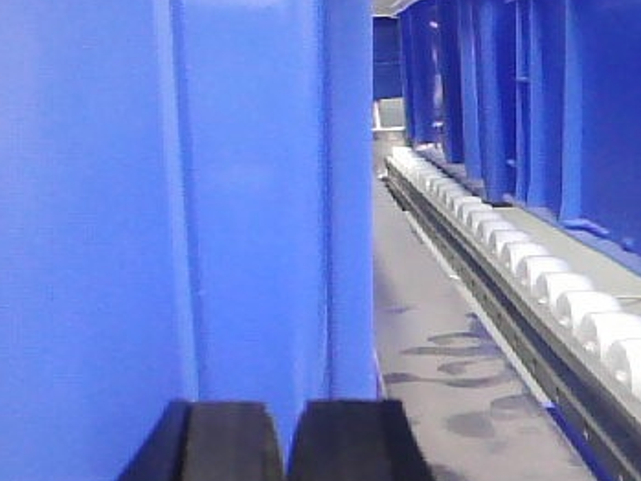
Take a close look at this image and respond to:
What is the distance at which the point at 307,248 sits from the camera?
0.637 feet

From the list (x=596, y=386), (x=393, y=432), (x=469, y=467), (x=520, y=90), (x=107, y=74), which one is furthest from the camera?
(x=520, y=90)

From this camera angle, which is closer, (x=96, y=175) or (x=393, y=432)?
(x=393, y=432)

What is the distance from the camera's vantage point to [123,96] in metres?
0.178

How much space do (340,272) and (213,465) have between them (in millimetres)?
137

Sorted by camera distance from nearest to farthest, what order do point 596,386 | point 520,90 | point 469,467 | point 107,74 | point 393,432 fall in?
point 393,432 < point 107,74 < point 469,467 < point 596,386 < point 520,90

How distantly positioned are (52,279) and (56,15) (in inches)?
2.15

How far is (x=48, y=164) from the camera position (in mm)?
183

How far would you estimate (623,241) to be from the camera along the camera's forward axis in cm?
41.4

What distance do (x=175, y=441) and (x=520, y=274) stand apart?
0.439 m

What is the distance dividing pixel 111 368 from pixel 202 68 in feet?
0.231

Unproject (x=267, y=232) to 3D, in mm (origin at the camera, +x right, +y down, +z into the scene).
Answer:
(-11, -2, 191)

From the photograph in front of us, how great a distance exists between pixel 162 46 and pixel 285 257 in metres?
0.052

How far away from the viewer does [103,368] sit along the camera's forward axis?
0.656 ft

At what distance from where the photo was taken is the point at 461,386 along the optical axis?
35.0 cm

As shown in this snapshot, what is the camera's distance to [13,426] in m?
0.198

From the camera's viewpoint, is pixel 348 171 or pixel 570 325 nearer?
pixel 348 171

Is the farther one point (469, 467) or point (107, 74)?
point (469, 467)

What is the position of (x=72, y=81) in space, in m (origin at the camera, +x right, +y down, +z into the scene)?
(-0.049, -0.031, 0.176)

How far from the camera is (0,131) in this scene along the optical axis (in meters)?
0.178

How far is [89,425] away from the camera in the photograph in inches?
8.08

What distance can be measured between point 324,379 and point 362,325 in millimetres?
21

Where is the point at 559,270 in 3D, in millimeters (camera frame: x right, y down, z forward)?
(131, 16, 512)
